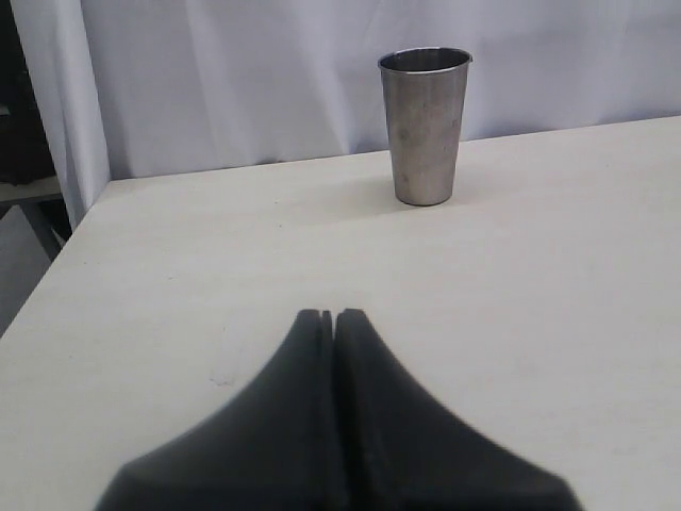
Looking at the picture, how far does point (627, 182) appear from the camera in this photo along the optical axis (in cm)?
54.7

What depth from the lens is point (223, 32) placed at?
23.72 inches

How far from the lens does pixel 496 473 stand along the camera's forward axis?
0.060 meters

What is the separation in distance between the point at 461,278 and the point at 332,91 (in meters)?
0.316

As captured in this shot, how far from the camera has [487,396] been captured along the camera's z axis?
0.334 metres

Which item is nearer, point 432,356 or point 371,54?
point 432,356

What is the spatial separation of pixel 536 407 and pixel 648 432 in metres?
0.060

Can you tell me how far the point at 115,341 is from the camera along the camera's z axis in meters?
0.418

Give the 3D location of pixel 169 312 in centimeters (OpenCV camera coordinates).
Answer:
(-14.2, 6.8, 44.1)

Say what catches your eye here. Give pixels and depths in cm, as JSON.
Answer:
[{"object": "steel cup", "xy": [425, 127], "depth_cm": 49.6}]

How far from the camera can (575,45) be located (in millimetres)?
637

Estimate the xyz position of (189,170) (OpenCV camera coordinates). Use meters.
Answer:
(-0.195, -0.080, 0.690)

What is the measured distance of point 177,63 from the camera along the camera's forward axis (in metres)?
0.618

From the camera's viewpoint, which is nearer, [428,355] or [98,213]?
[428,355]

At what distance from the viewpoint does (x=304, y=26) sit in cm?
60.4

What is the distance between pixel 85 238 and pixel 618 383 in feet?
1.683

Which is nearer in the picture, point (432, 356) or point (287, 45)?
point (432, 356)

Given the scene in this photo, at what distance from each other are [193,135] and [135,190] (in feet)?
0.324
